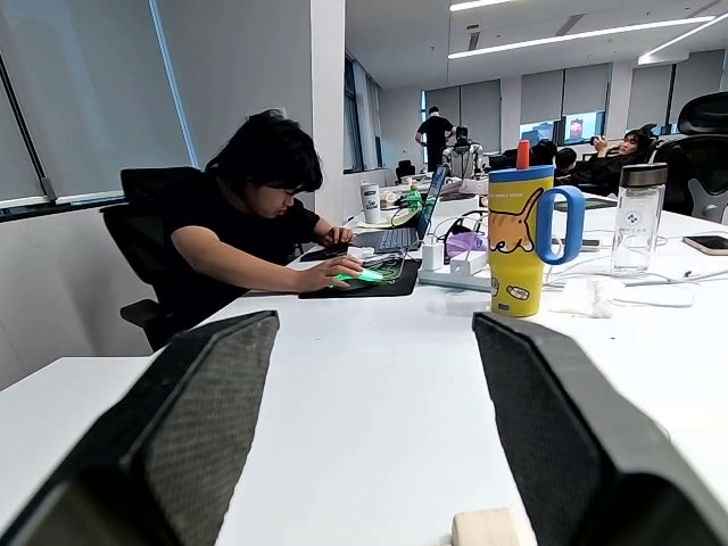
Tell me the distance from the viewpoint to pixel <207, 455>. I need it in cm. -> 6.4 cm
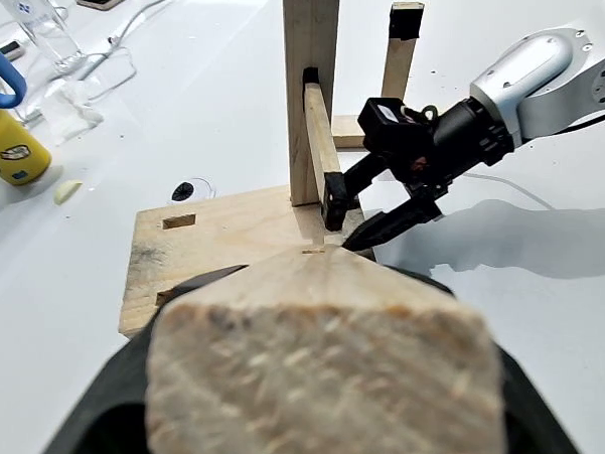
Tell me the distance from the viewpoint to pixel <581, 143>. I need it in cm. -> 33.8 cm
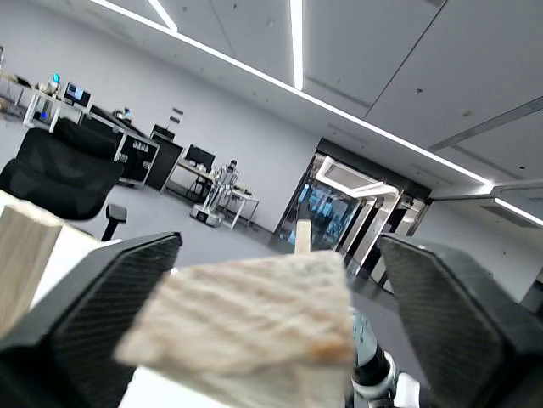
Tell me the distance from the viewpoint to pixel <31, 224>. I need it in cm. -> 18.3 cm
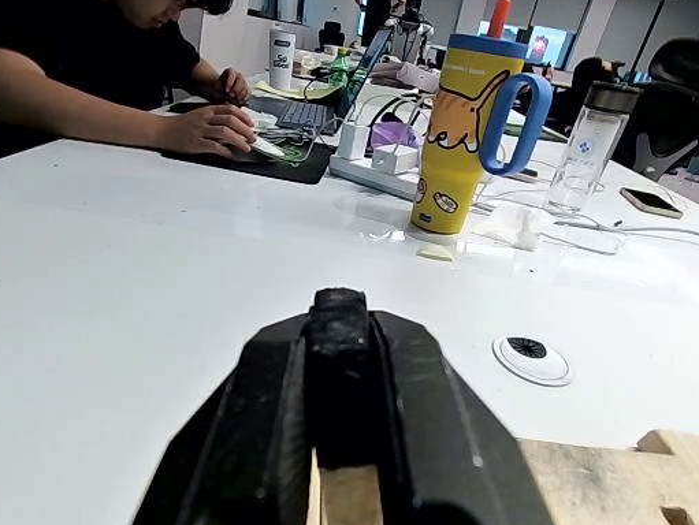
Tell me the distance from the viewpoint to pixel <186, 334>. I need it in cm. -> 25.6 cm
